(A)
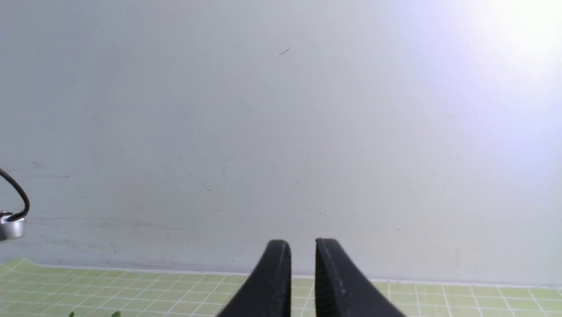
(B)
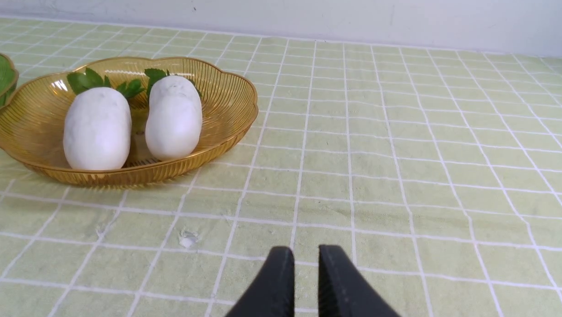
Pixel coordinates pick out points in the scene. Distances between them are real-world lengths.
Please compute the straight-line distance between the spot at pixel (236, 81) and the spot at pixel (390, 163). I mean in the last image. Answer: approx 198 millimetres
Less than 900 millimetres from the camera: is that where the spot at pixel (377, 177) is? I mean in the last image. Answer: yep
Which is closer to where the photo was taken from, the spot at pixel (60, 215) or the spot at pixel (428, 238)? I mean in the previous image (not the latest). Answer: The nearer one is the spot at pixel (428, 238).
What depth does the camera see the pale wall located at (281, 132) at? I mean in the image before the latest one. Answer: Depth: 782 millimetres.
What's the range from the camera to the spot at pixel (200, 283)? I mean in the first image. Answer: 819 millimetres, roughly.
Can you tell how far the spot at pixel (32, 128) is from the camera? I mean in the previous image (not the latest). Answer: It's 890 millimetres away.
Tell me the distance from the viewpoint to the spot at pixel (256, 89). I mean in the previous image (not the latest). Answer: Approximately 774 millimetres.
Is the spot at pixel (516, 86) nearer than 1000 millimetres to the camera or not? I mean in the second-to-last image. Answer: yep
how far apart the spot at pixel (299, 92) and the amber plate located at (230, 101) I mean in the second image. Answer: ~112 millimetres
